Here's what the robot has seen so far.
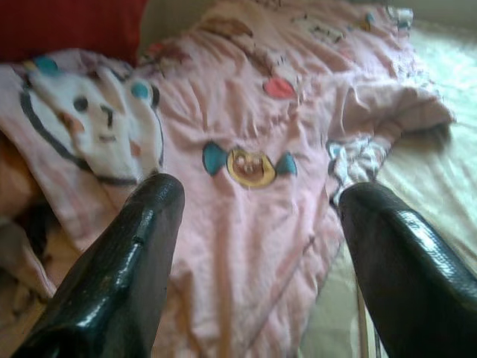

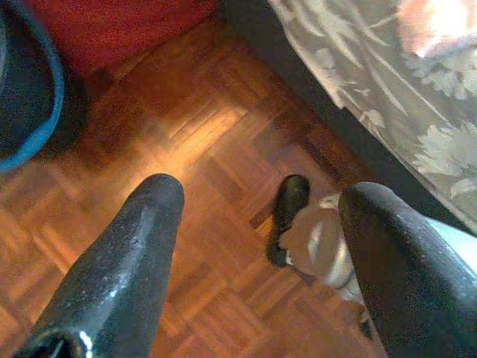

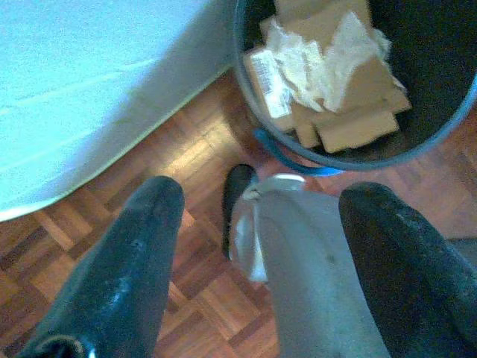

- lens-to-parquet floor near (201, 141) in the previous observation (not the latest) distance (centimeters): 64.6
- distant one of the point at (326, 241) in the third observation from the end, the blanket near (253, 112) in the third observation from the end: blanket near (253, 112) in the third observation from the end
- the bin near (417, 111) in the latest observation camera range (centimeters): 40.7
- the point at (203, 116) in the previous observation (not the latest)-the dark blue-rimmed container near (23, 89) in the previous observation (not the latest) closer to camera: dark blue-rimmed container near (23, 89) in the previous observation (not the latest)
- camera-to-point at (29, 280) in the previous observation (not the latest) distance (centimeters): 64.7
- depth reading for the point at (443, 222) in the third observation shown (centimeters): 64.8
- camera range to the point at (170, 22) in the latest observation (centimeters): 28.4
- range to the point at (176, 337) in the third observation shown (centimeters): 64.4
